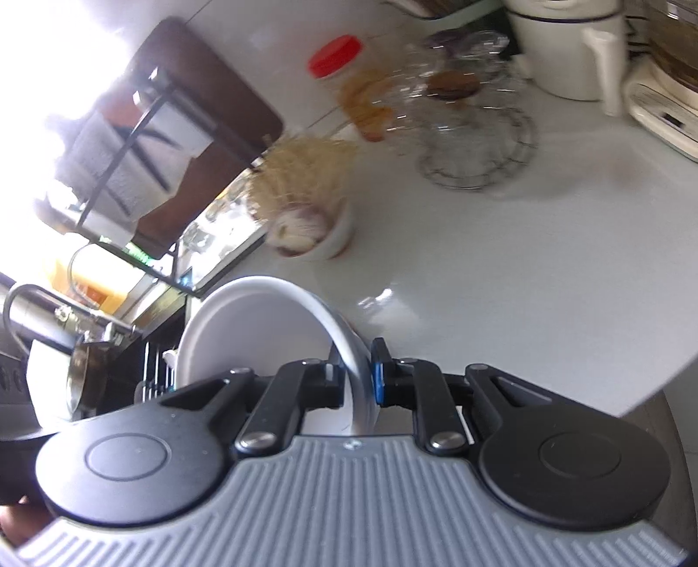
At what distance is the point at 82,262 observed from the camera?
65.5 cm

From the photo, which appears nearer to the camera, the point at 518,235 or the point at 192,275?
the point at 518,235

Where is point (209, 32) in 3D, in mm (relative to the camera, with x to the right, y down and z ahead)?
(-228, -375, 366)

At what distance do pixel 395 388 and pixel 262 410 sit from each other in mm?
42

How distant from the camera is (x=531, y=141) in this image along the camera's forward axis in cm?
33.4

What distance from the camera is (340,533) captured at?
0.04 metres

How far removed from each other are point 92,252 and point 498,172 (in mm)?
987

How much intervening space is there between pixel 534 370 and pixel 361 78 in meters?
0.44

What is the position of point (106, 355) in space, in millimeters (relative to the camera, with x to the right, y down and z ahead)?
(-803, 273, 792)

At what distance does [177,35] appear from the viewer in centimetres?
33.6

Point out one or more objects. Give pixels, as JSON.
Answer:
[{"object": "tap", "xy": [53, 295]}]

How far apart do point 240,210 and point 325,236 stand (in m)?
0.27

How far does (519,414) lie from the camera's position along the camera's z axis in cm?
6.0

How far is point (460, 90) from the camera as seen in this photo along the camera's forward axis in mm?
252

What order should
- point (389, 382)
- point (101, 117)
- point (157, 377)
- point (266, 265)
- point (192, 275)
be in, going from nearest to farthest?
point (389, 382) < point (101, 117) < point (266, 265) < point (192, 275) < point (157, 377)

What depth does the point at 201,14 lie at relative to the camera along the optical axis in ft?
1.11

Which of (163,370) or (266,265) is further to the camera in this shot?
(163,370)

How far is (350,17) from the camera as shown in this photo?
399mm
